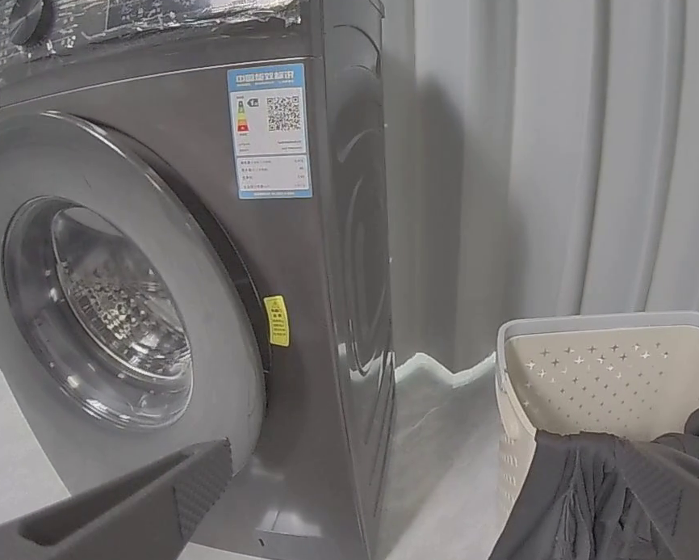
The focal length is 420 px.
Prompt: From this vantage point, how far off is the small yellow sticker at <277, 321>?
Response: The camera is 40.9 centimetres from the small yellow sticker at <277, 321>.

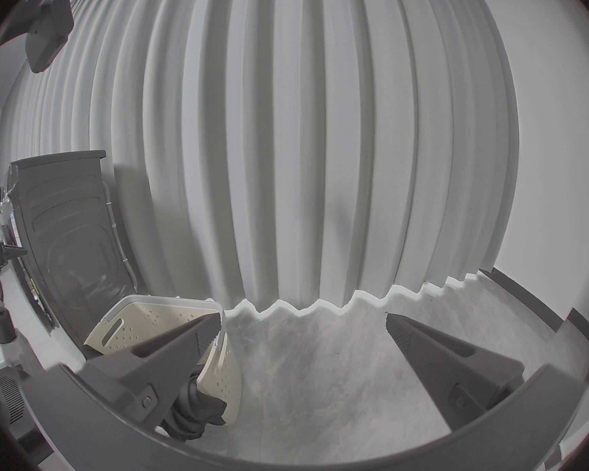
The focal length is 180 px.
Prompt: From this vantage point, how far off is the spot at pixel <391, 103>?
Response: The camera is 55.2 centimetres from the spot at pixel <391, 103>.

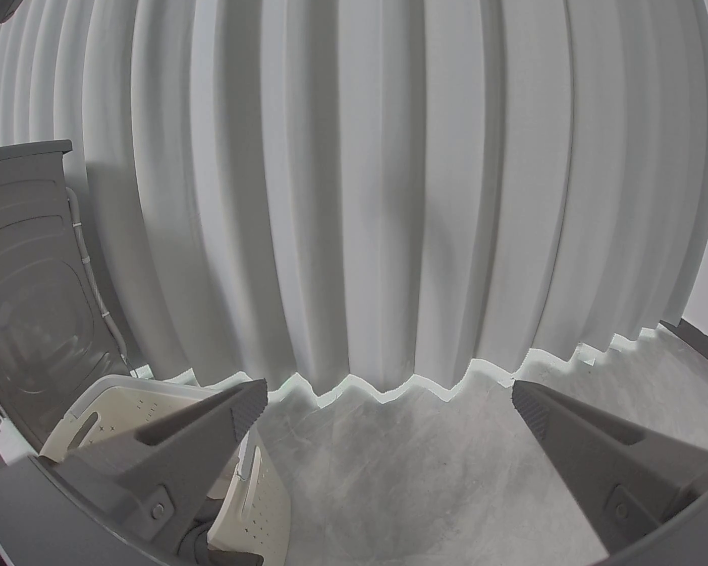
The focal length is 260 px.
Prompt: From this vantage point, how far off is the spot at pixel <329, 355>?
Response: The camera is 76.3 centimetres from the spot at pixel <329, 355>.

